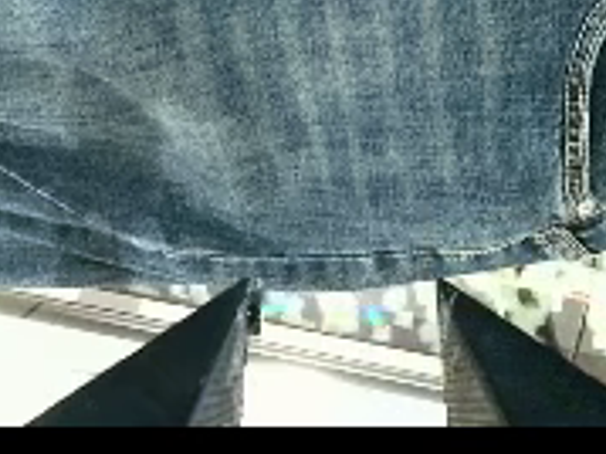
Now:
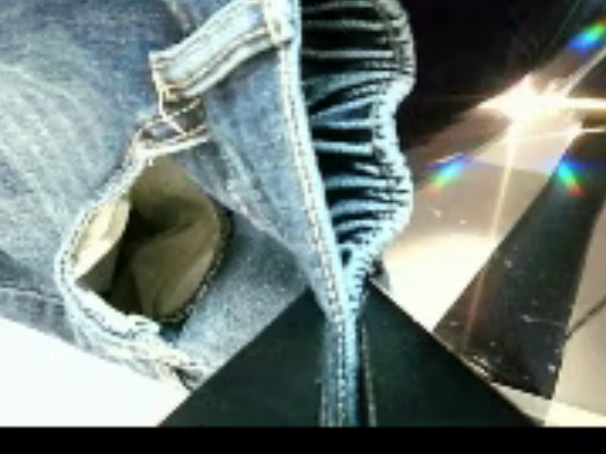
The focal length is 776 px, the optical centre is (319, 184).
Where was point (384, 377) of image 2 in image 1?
on the gripper
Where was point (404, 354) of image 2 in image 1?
on the gripper
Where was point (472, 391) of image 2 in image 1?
on the gripper
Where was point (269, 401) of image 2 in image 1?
on the gripper
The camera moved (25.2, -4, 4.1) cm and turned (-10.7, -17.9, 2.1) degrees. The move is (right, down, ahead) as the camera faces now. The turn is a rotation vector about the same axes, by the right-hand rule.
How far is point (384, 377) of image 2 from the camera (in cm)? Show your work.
In image 1: it moves with the camera, so can't triangulate
Estimated depth ≈ 12.0 cm
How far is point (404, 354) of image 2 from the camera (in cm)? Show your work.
In image 1: it moves with the camera, so can't triangulate
Estimated depth ≈ 12.6 cm
